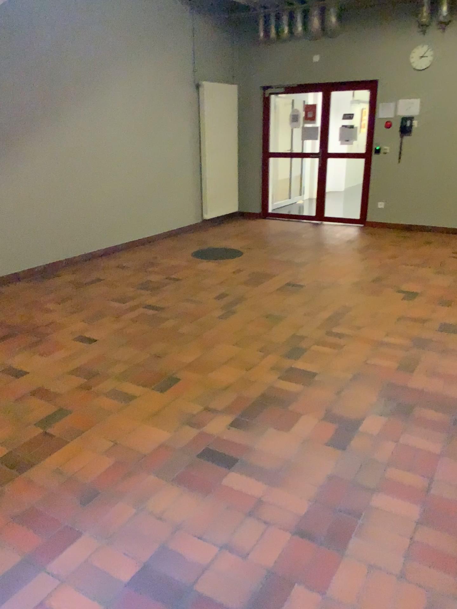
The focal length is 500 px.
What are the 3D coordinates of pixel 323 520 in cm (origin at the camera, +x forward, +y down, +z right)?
(203, 90, 39)

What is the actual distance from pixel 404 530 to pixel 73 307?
11.1ft

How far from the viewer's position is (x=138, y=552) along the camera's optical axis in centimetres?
189

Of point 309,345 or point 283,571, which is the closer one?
point 283,571

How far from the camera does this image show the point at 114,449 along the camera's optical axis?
250 centimetres

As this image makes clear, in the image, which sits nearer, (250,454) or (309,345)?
(250,454)

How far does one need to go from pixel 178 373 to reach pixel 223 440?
0.80 metres

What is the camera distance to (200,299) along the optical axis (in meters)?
4.67

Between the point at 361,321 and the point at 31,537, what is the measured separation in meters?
2.94

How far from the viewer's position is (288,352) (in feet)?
11.8

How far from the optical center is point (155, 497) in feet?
7.12

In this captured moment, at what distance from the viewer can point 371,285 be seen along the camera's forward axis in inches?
196

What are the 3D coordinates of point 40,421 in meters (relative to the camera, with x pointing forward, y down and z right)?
(2.76, 0.67, -1.02)

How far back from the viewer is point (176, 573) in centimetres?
179

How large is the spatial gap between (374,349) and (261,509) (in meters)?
1.83

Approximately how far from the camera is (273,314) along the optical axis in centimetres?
430

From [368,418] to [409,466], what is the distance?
431 millimetres

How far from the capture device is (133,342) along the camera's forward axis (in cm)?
376

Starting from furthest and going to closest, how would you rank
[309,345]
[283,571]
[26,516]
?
[309,345] > [26,516] > [283,571]

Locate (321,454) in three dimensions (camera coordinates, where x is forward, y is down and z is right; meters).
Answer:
(2.45, 0.76, 0.46)

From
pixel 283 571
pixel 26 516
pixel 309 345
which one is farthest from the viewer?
pixel 309 345

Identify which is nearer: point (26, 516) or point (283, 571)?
point (283, 571)

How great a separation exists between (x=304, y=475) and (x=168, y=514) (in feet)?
2.10
